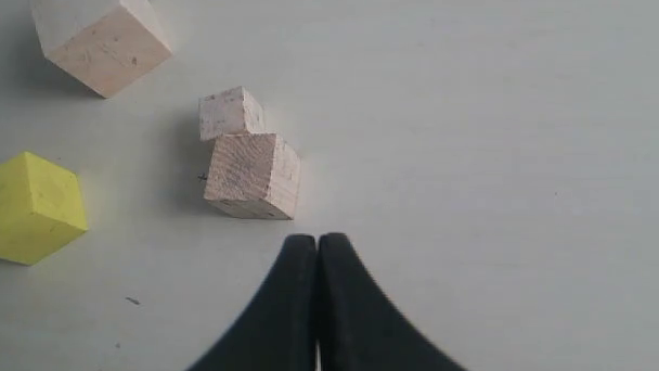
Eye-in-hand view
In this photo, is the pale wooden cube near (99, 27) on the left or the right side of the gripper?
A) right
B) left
B) left
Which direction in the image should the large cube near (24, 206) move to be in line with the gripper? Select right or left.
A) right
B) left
A) right
